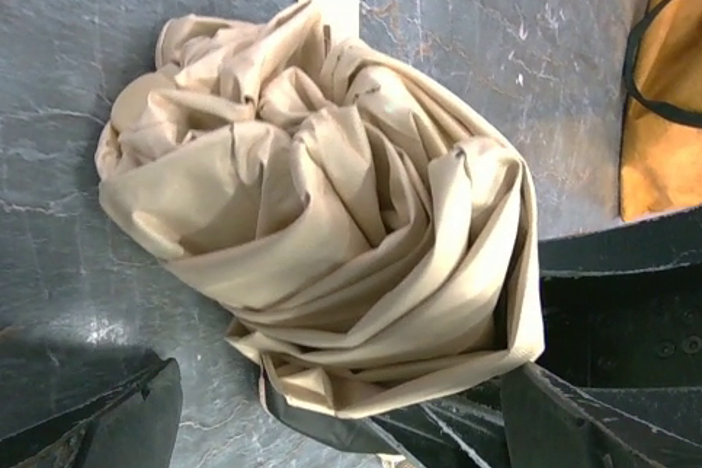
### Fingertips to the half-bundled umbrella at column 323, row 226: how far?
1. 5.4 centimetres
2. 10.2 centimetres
1

